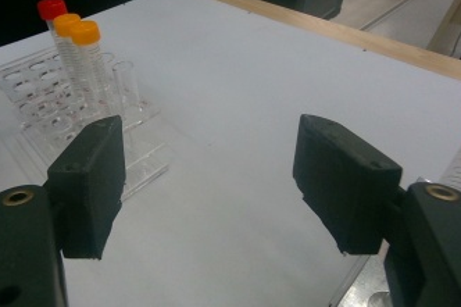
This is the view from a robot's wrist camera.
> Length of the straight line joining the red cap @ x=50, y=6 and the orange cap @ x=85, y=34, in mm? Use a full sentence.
The Euclidean distance from the red cap @ x=50, y=6 to the orange cap @ x=85, y=34 measures 54 mm.
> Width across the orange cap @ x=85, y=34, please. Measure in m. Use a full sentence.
The orange cap @ x=85, y=34 measures 0.020 m across.
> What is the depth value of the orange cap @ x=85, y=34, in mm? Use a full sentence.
The orange cap @ x=85, y=34 is at a depth of 219 mm.
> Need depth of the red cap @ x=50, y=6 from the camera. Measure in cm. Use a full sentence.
In this image, the depth of the red cap @ x=50, y=6 is roughly 24.4 cm.
